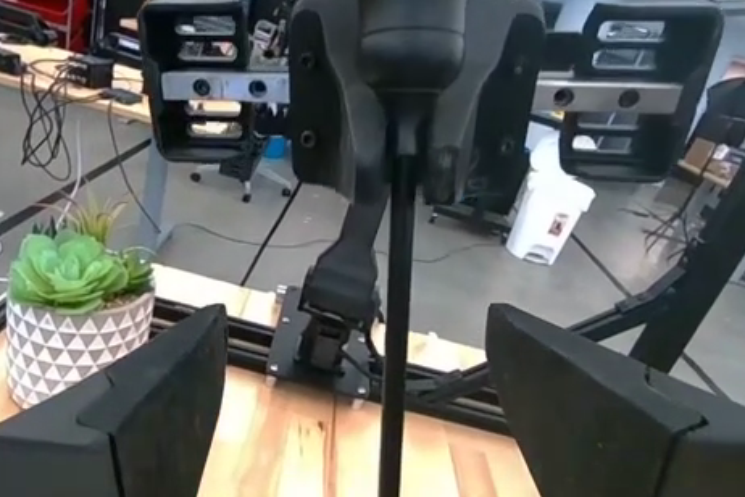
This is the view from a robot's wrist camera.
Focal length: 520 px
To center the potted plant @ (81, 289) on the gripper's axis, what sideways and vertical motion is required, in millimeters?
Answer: left 209 millimeters, down 136 millimeters
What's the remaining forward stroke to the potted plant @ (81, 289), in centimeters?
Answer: 30.6 centimeters
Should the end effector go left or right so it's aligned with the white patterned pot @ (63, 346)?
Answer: left
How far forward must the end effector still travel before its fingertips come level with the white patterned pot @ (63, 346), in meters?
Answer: 0.301 meters
